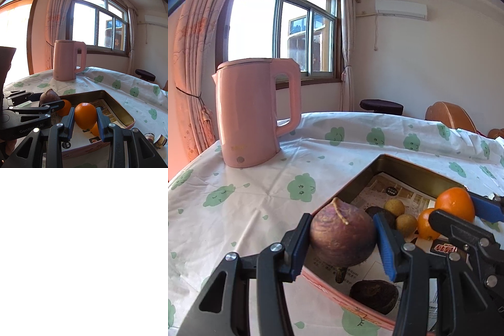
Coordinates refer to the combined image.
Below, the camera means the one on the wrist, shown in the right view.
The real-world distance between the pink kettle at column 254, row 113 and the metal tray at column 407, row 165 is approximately 28.4 centimetres.
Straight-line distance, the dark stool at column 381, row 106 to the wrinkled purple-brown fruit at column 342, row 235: 203.0 centimetres.
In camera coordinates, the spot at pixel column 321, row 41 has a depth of 160.1 centimetres.
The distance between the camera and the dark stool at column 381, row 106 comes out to 184.9 centimetres.
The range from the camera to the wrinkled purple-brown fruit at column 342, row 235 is 8.4 centimetres.
